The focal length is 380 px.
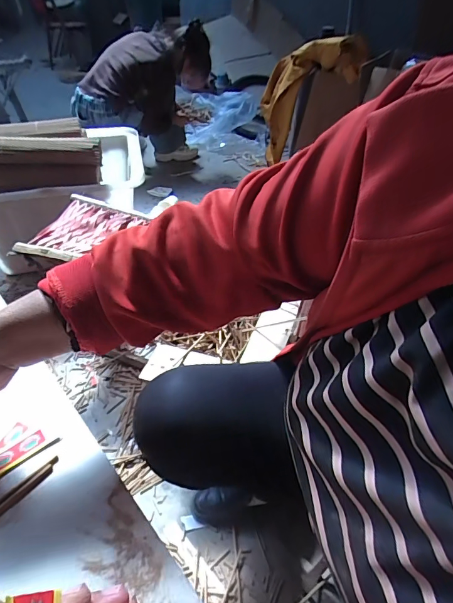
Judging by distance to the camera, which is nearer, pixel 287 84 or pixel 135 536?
pixel 135 536

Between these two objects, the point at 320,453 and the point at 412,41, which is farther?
the point at 412,41

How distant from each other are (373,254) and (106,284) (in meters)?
0.222

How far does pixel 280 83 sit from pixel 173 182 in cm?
57.8

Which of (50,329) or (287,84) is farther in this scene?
(287,84)

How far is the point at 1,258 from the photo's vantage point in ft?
3.802

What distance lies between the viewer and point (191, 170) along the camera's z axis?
1.730 meters

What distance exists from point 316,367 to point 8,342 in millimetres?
260

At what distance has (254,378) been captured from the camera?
502mm

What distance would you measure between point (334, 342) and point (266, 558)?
2.044ft

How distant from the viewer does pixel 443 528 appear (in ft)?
0.589

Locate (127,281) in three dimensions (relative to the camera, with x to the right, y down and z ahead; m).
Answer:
(-0.088, -0.018, 0.337)

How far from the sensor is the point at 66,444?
0.400 meters

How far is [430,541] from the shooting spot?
18.5cm

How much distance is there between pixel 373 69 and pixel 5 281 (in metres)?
1.371

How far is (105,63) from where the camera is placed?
4.868ft

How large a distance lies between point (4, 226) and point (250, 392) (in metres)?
0.931

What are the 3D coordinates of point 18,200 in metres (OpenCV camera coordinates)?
(-0.546, -0.266, 1.002)

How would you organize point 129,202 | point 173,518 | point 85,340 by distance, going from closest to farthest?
1. point 85,340
2. point 173,518
3. point 129,202

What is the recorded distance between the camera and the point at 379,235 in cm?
20.6

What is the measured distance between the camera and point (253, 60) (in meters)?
2.404

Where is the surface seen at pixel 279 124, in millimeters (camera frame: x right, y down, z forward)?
(218, -728, 1569)

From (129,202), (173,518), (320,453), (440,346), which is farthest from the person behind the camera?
(129,202)
